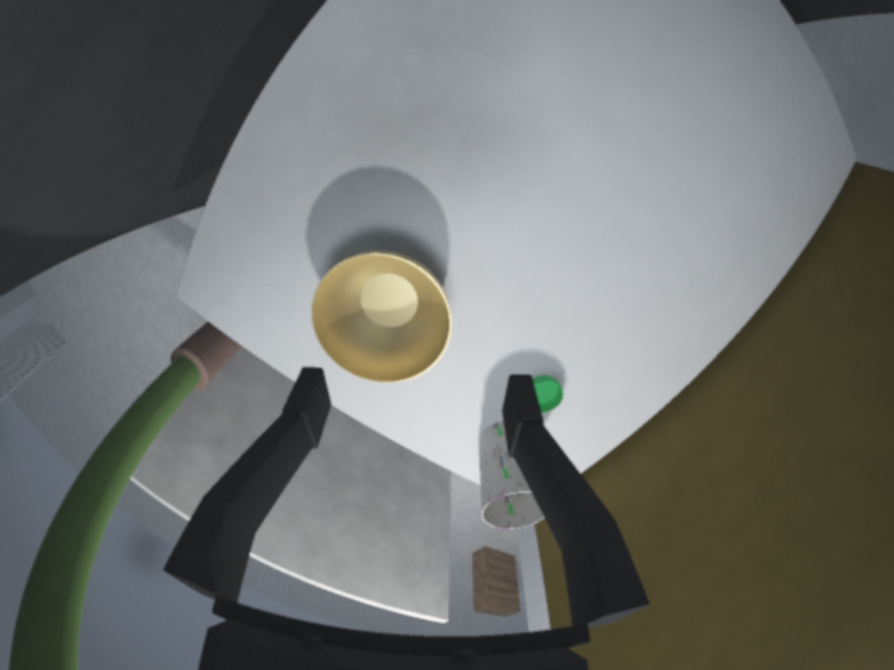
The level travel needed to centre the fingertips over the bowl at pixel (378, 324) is 11 centimeters.
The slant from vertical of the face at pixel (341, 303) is 46°.
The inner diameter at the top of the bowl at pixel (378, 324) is 16 centimeters.
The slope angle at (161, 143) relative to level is 90°.
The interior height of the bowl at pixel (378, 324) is 7 centimeters.
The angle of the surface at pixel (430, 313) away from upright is 49°.
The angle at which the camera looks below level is 62°.
